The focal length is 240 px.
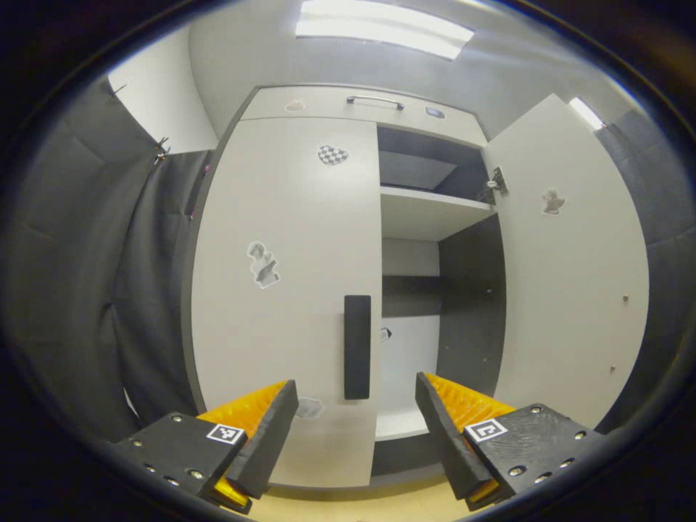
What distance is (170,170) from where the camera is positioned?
2.555 ft

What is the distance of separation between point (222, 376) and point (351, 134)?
48.0cm

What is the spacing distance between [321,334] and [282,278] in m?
0.098

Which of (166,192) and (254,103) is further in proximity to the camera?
(166,192)

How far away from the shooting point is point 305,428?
25.7 centimetres

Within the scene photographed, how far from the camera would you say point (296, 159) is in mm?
325

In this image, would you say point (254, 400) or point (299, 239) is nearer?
point (254, 400)

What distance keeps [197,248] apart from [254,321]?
0.456 feet

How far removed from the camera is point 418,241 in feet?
1.926

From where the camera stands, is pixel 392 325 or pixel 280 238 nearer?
pixel 280 238

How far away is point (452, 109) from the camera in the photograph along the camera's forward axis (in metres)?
0.437

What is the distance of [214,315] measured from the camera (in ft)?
0.865

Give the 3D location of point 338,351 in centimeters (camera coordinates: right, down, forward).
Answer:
(-1.4, 13.7, 28.9)

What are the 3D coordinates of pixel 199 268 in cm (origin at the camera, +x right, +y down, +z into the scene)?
(-20.2, 1.0, 26.8)

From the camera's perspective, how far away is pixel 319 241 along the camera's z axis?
1.016ft

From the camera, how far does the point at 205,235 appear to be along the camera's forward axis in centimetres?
27.8

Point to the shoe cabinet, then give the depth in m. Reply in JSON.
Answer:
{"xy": [296, 304], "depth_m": 0.290}

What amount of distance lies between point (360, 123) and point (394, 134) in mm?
85
